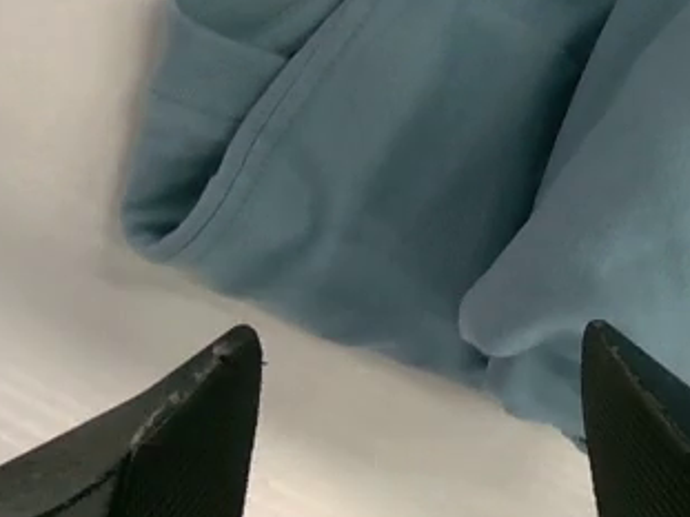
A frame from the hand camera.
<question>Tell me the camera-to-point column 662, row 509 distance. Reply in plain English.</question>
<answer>Relative to the camera, point column 662, row 509 sits at a depth of 95 mm.</answer>
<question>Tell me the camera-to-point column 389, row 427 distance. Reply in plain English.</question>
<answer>Relative to the camera, point column 389, row 427 sits at a depth of 267 mm.</answer>
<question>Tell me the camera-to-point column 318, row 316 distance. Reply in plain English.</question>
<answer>Relative to the camera, point column 318, row 316 sits at a depth of 253 mm.</answer>
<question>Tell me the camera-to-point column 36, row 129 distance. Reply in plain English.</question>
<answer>Relative to the camera, point column 36, row 129 sits at a depth of 229 mm.</answer>
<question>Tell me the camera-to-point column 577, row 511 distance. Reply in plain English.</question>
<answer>Relative to the camera, point column 577, row 511 sits at a depth of 288 mm.</answer>
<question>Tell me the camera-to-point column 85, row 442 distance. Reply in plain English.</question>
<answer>Relative to the camera, point column 85, row 442 sits at a depth of 97 mm.</answer>
